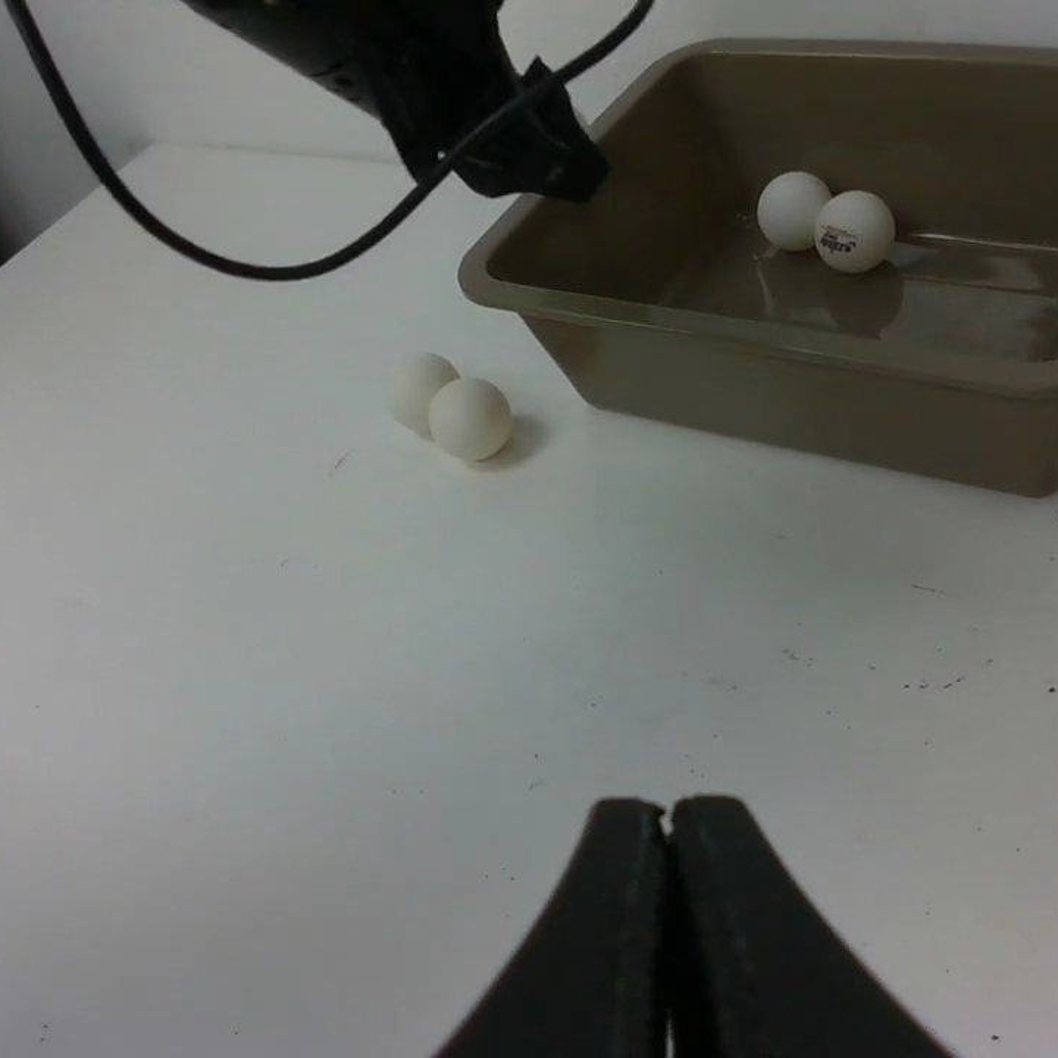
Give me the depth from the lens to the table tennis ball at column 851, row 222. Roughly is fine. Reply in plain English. Maybe 26 inches.
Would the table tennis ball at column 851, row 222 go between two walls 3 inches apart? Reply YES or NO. YES
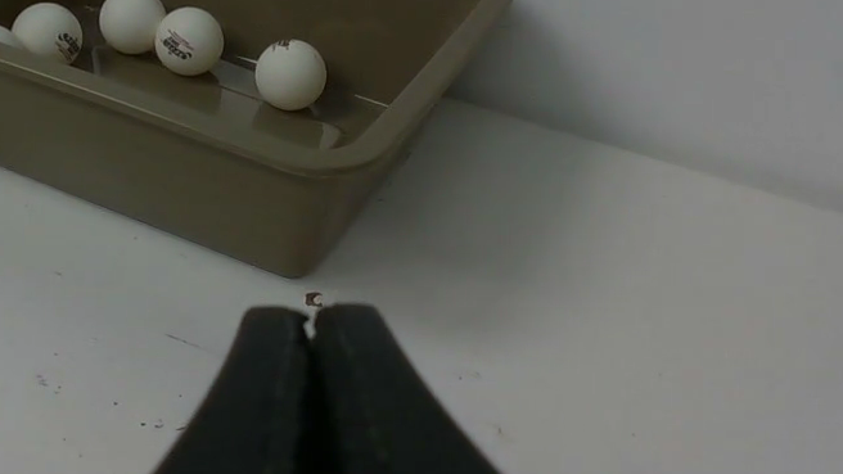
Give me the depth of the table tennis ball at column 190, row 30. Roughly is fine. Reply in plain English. Maybe 26 inches.
